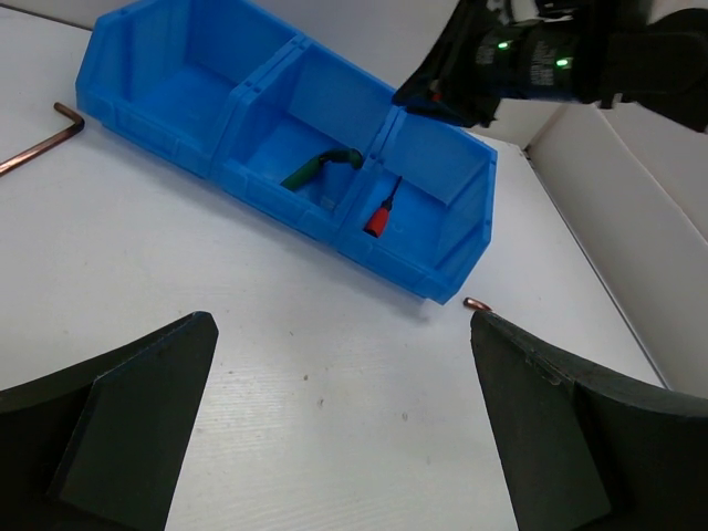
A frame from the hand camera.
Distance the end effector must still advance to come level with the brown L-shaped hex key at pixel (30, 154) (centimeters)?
The along-axis distance from the fingertips to the brown L-shaped hex key at pixel (30, 154) works out to 27.5 cm.

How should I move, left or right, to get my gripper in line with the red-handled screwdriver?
The side of the gripper that the red-handled screwdriver is on is the right.

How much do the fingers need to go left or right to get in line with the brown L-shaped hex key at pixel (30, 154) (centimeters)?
To be in line with the brown L-shaped hex key at pixel (30, 154), the fingertips should slide 31.5 cm left.

